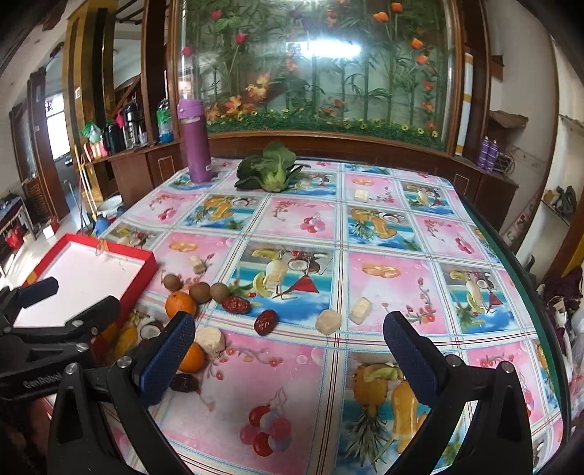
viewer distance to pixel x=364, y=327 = 0.22 m.
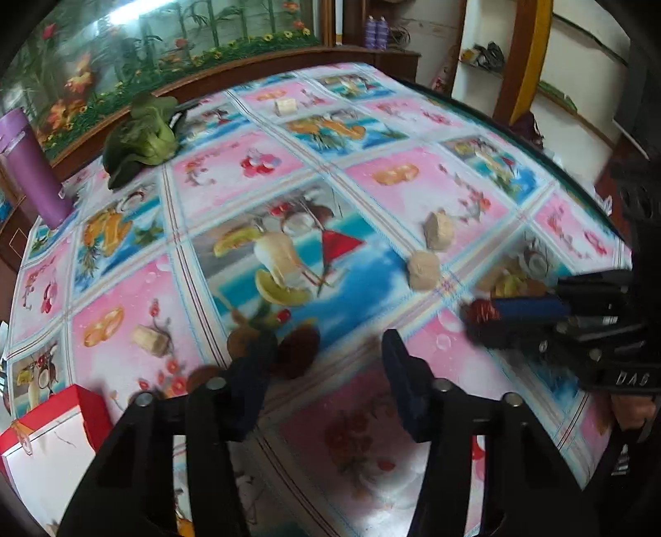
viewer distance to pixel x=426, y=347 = 0.14 m.
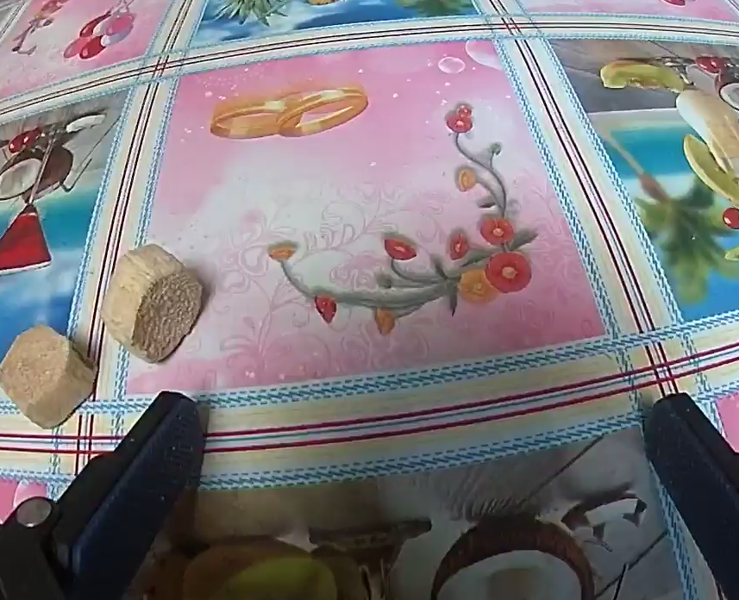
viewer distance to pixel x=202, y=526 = 0.11 m.
